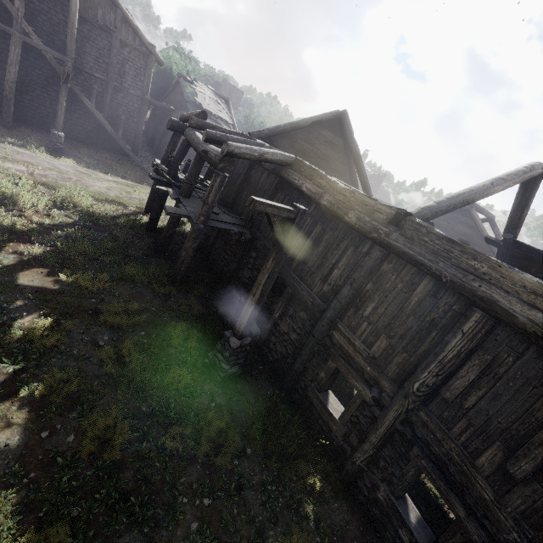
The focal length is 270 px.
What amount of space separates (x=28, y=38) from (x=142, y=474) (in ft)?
74.2

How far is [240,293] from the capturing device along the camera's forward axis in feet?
33.6

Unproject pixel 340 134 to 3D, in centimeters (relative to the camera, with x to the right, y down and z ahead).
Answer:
(386, -765, 1515)

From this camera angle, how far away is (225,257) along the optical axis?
38.4ft

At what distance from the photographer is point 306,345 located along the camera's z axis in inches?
289

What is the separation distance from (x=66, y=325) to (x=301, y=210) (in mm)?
6004

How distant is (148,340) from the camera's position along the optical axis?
23.5 ft

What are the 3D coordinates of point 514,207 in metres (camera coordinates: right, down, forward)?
(8.34, -2.20, 9.32)

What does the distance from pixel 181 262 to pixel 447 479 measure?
886 centimetres

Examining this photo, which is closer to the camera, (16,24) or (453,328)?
(453,328)

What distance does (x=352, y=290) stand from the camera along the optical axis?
259 inches

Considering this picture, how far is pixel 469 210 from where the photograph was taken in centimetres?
1933

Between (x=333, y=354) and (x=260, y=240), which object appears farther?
(x=260, y=240)

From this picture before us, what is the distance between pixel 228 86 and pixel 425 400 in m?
51.4

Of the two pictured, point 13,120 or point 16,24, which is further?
point 13,120

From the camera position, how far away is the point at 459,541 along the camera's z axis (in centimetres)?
444

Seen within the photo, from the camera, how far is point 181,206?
384 inches

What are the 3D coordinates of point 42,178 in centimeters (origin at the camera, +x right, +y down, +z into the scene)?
(-1033, -420, 1227)

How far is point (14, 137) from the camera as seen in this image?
50.2ft

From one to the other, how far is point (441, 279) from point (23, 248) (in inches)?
446

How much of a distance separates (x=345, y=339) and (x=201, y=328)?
442 centimetres

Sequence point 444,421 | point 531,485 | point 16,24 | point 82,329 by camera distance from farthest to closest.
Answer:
point 16,24 > point 82,329 > point 444,421 > point 531,485

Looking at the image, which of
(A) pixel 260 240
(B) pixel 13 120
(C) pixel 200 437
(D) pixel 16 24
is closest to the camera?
(C) pixel 200 437
